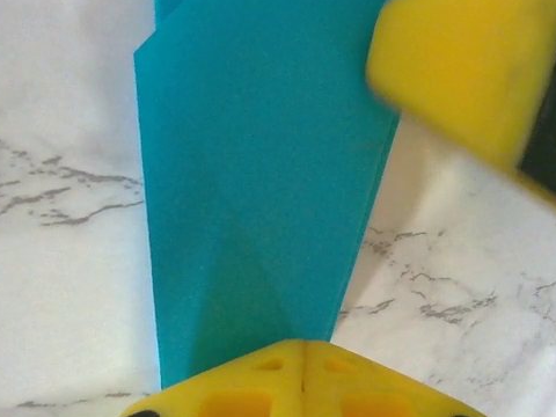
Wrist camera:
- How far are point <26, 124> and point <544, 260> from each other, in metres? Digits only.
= 0.139
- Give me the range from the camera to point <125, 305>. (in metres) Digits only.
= 0.076
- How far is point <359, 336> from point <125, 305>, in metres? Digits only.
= 0.052
